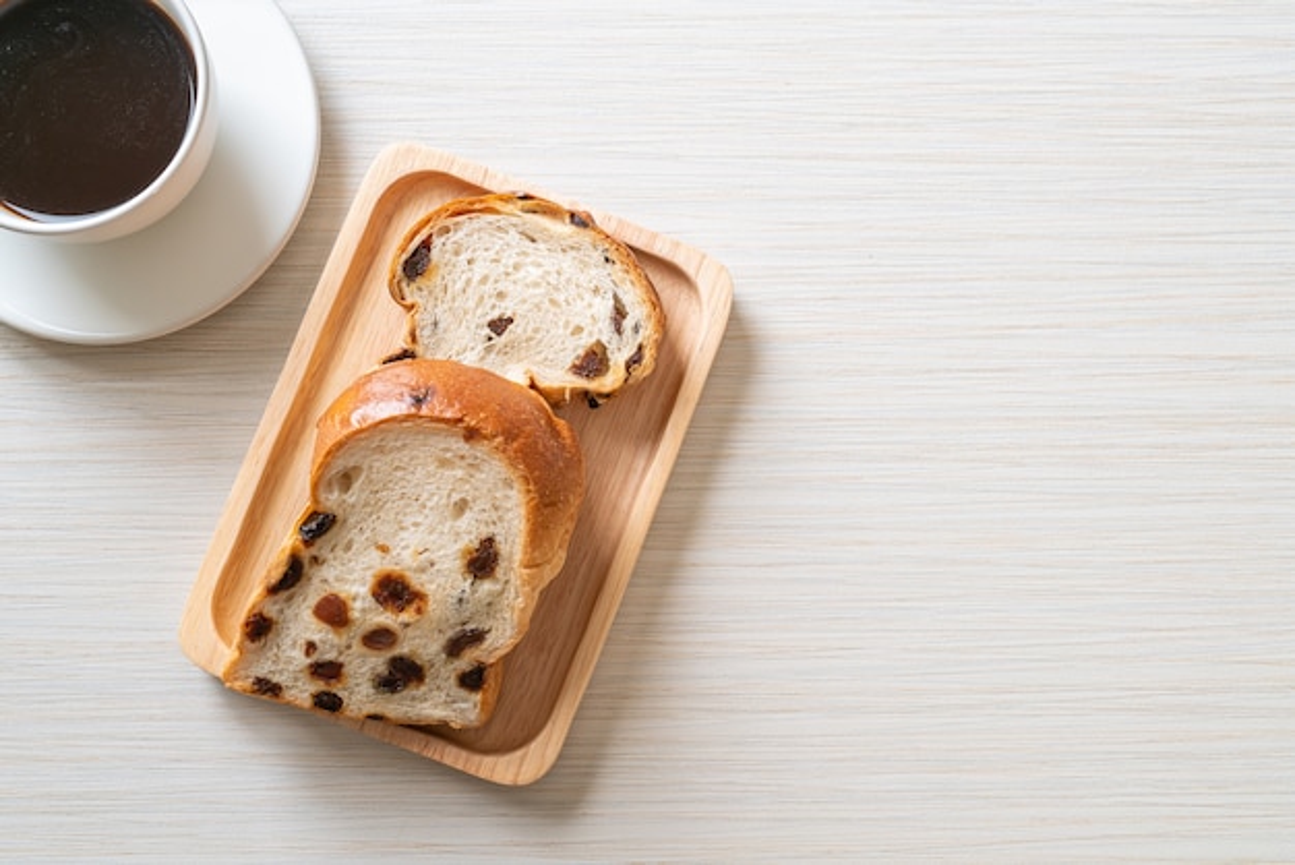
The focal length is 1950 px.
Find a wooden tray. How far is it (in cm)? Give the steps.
Location: (603, 437)
Edges: (441, 760), (497, 176)
Size in pixels = sqrt((497 - 441)^2 + (760 - 176)^2) = 587 px
True size: about 22.0 cm
Depth = focal length * true size / size in pixels = 1950 * 22.0 / 587 = 73.1 cm
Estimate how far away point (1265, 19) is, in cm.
77.0
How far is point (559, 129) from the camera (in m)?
0.751
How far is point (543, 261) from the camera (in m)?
0.715
